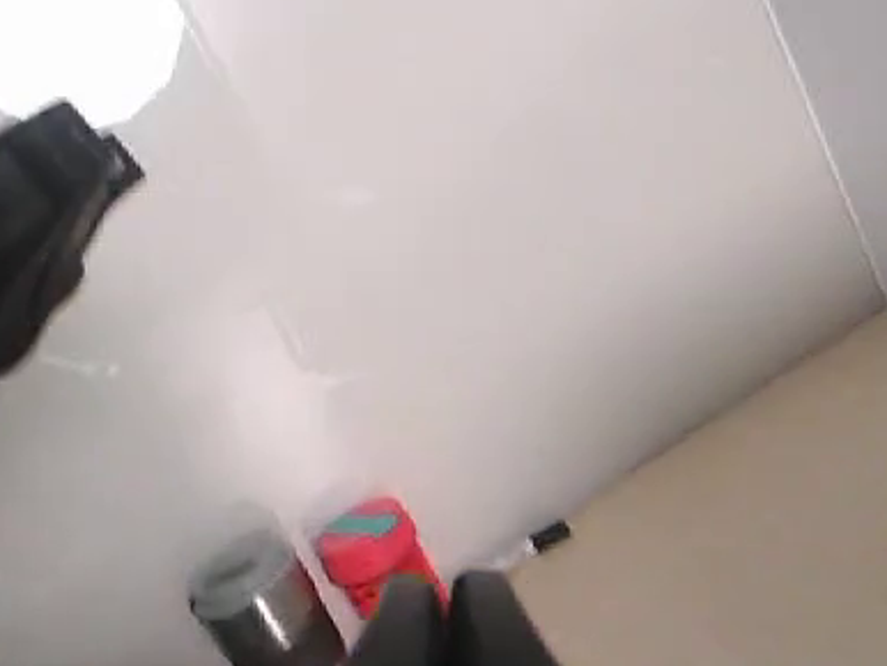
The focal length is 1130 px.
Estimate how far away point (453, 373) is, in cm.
101.5
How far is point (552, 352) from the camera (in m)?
1.044
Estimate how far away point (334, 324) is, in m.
0.969
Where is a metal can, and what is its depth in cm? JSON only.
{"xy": [265, 618], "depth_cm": 90.6}
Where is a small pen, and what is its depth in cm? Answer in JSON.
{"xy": [543, 533], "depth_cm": 105.4}
